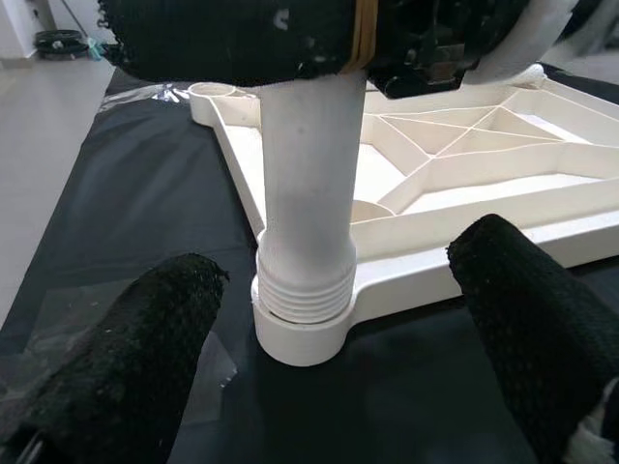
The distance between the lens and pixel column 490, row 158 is 0.349 meters.
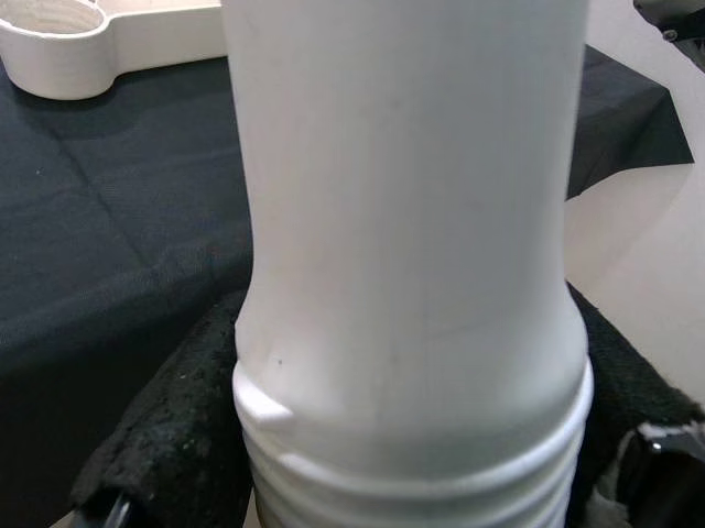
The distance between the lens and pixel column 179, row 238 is 0.206 meters.
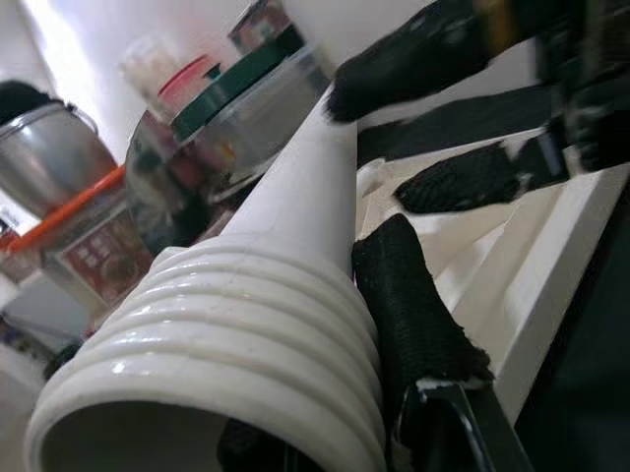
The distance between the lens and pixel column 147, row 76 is 1.183 meters.
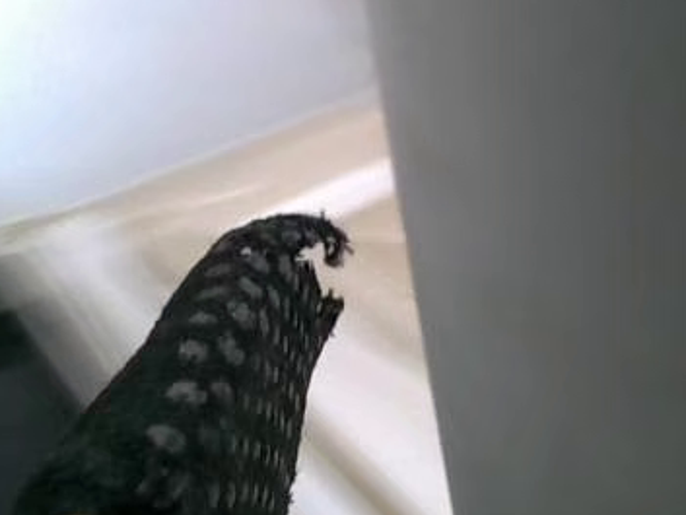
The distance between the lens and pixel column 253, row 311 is 0.075 meters.
